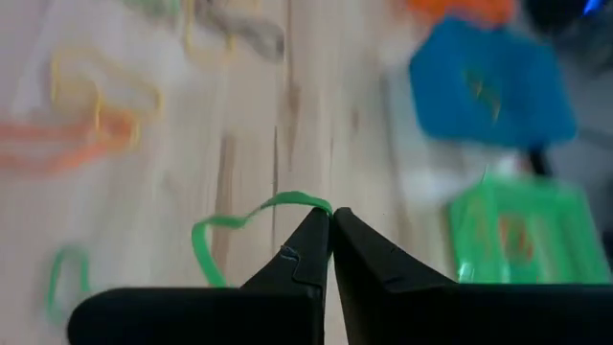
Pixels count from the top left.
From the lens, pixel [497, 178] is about 11.1 in away.
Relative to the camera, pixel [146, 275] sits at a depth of 7.6 in.
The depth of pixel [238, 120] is 10.0 in.
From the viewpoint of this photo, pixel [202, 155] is 9.1 in away.
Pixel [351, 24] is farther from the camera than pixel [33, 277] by 7.2 in.
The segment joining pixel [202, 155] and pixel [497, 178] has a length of 10.1 in.
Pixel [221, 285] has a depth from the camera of 8.2 in.
